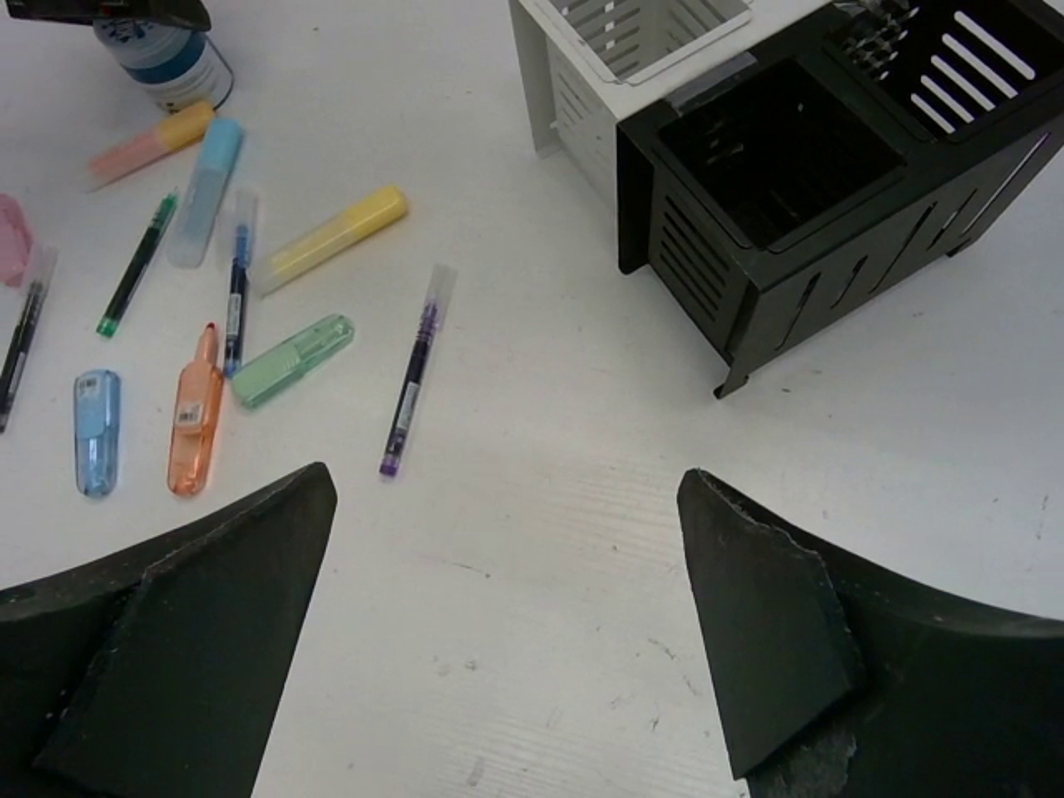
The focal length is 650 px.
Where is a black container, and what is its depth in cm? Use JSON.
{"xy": [855, 150], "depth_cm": 29.2}
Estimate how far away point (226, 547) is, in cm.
9.7
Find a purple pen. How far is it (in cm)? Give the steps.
Pixel: (438, 298)
Edge pixels: (386, 476), (446, 267)
Span in pixels = √((446 - 386)² + (476 - 267)²) = 217 px
Real span ≈ 14.4 cm
Depth = focal length · real span / span in pixels = 650 · 14.4 / 217 = 43.1 cm
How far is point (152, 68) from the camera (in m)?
0.462
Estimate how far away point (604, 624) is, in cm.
35.1
